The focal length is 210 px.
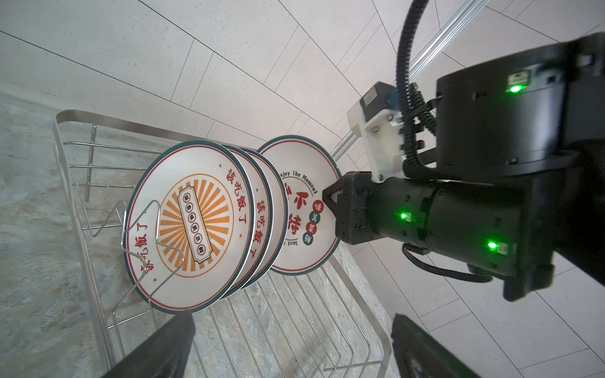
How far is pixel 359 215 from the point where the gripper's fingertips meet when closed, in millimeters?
137

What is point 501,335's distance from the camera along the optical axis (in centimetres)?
50.4

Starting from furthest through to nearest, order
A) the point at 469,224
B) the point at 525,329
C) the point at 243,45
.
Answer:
1. the point at 525,329
2. the point at 243,45
3. the point at 469,224

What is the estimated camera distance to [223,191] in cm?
24.2

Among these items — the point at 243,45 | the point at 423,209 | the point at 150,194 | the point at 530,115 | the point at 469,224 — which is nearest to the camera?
the point at 530,115

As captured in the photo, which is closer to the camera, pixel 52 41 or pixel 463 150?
pixel 463 150

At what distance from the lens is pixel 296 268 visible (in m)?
0.316

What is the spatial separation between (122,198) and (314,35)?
1.549ft

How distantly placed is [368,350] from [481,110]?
47.0cm

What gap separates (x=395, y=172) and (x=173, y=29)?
1.347 feet

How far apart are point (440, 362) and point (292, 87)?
1.864 feet

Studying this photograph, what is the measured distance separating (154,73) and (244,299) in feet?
1.331

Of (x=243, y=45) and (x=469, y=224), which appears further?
(x=243, y=45)

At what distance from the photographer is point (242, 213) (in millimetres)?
225

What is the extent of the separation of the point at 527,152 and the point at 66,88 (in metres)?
0.559

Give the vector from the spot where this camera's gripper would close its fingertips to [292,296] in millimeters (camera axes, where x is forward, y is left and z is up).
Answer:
(315, -2, -121)

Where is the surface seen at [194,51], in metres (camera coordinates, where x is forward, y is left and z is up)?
(0.387, 0.178, 0.257)

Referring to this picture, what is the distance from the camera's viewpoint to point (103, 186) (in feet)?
0.988

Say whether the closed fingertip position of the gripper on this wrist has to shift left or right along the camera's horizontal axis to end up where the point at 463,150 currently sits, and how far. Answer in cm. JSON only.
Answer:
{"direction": "right", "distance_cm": 10.2}

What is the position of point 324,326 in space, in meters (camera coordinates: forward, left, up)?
(0.413, -0.064, -0.228)

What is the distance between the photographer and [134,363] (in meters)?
0.062

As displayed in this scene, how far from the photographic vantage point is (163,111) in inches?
17.15

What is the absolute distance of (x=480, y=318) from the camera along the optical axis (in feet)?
1.745

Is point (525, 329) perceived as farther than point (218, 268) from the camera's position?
Yes

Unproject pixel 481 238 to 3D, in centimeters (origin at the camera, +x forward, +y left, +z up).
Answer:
(13.2, -11.9, -2.2)

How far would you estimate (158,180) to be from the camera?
267mm

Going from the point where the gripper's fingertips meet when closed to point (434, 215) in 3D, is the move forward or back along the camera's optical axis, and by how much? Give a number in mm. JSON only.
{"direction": "forward", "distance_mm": 62}
